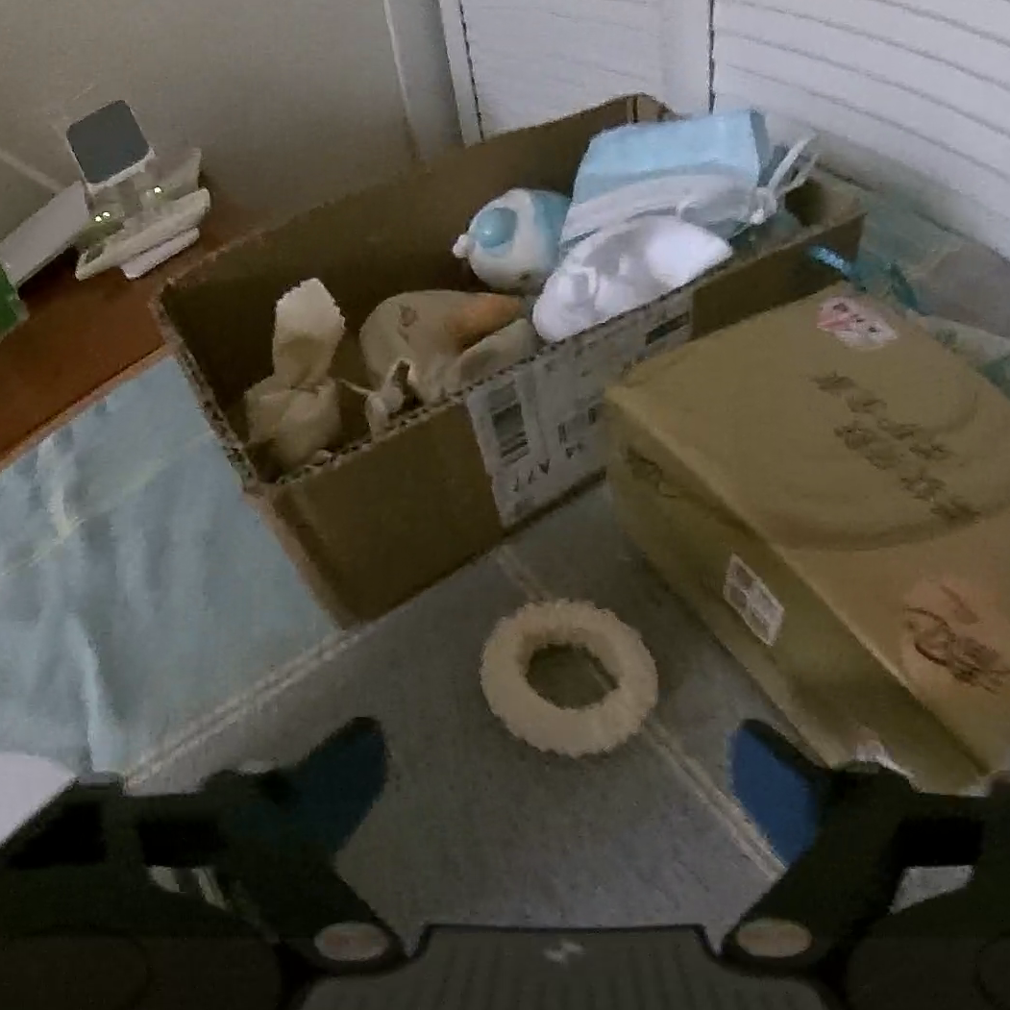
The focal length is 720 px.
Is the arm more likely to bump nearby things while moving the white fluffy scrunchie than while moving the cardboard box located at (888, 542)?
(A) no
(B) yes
A
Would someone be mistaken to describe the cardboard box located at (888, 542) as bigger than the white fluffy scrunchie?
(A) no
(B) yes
A
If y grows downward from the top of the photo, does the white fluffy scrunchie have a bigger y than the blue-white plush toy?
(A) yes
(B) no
A
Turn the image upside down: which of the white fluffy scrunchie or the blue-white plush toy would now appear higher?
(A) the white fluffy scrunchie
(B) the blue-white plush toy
A
